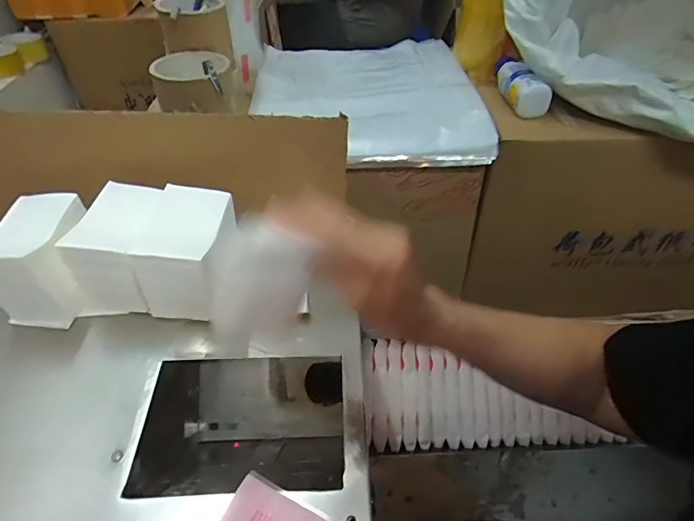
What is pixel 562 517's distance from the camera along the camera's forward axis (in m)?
0.972

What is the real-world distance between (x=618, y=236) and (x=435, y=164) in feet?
1.071

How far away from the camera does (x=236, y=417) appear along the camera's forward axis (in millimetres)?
558

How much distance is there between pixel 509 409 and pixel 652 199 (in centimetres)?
43.2

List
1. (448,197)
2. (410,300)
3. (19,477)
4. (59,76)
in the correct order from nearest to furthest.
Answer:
(410,300)
(19,477)
(448,197)
(59,76)

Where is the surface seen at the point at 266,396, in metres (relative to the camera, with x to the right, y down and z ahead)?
(-0.098, 0.165, 0.550)

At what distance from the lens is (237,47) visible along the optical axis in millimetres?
734

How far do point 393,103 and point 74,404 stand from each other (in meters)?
0.555

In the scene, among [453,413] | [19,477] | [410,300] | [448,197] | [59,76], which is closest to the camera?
[410,300]

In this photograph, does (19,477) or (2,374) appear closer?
(19,477)

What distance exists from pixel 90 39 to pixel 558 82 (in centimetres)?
105.4

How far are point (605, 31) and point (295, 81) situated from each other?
1.751 ft

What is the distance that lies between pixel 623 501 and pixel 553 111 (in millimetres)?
828

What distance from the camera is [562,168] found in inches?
25.17

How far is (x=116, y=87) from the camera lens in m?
1.175

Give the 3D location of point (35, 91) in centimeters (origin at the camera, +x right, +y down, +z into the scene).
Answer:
(-71.9, -38.9, 104.7)

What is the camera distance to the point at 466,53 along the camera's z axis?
80.6 cm

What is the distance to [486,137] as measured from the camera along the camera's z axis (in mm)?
599

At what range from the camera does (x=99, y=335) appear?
0.468 meters

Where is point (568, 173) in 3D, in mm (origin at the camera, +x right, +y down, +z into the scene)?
(315, -124, 646)

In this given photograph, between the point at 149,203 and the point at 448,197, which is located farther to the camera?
the point at 448,197

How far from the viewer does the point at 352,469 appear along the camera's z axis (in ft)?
1.208

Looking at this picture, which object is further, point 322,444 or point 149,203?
point 322,444
